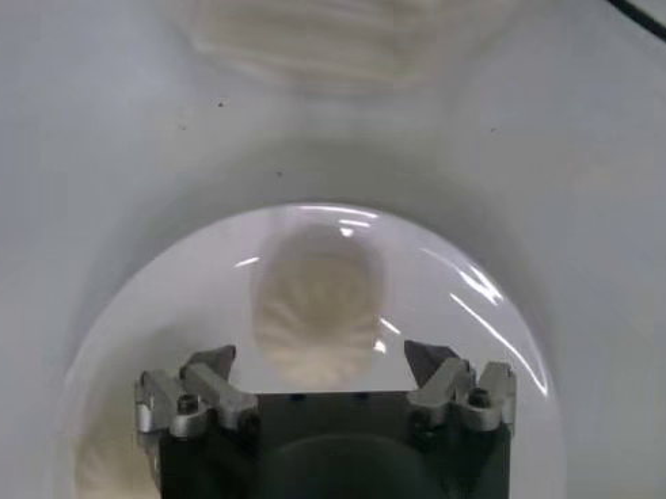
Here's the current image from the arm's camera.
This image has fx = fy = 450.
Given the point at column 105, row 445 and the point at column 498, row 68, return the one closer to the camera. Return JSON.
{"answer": "point at column 105, row 445"}
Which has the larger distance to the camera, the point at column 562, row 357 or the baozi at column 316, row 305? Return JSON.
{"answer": "point at column 562, row 357"}
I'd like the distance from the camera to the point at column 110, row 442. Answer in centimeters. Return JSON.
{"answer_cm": 26.7}
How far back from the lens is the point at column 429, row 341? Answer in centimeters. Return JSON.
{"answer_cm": 30.3}
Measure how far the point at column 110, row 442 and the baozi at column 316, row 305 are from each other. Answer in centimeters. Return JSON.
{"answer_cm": 15.4}
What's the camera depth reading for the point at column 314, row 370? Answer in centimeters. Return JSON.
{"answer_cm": 28.1}
